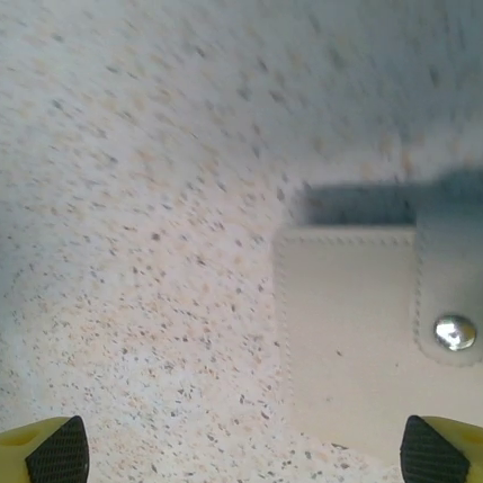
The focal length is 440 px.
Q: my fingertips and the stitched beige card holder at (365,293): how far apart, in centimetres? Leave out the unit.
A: 5.7
